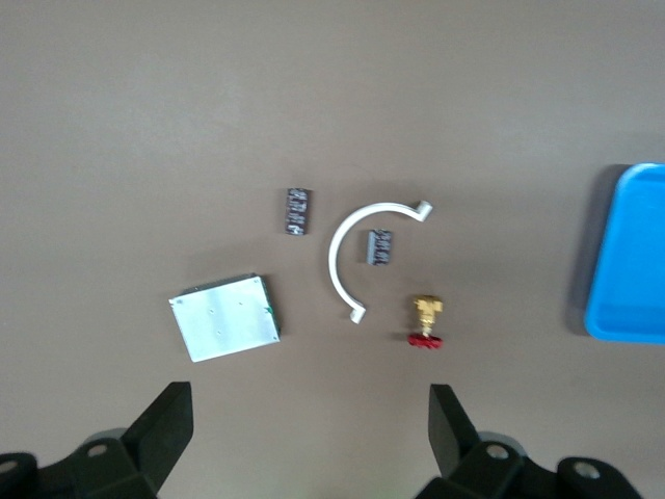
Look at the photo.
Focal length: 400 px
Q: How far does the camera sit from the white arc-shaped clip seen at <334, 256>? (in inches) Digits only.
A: 22.3
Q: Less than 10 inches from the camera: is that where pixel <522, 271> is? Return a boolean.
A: false
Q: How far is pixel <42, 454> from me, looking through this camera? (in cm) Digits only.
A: 63.7
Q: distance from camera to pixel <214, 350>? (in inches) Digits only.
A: 22.5
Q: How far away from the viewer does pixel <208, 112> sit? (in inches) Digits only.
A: 21.0
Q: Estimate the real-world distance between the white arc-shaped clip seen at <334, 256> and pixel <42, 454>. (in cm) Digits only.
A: 56.7
